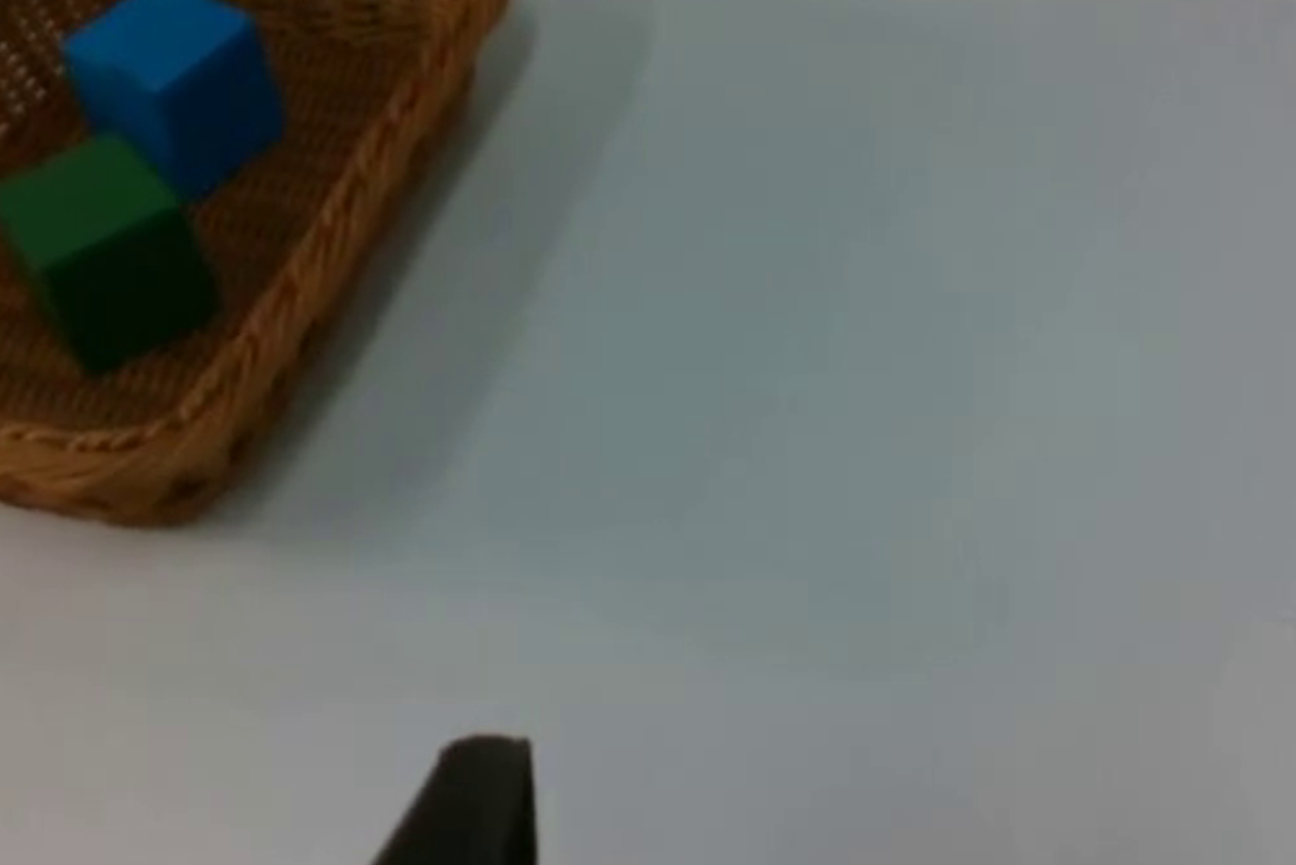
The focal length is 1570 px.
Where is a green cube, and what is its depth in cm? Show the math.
Pixel: (99, 233)
Edges: (57, 156), (153, 348)
Size in the image = sqrt((153 - 57)^2 + (348 - 156)^2) = 215 px
Real size ≈ 6.8 cm
Distance = focal length * real size / size in the image = 1570 * 6.8 / 215 = 49.7 cm
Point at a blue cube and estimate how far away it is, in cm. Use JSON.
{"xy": [169, 71], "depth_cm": 54.4}
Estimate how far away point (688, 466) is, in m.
0.498
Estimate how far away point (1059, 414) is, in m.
0.503
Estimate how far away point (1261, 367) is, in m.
0.511
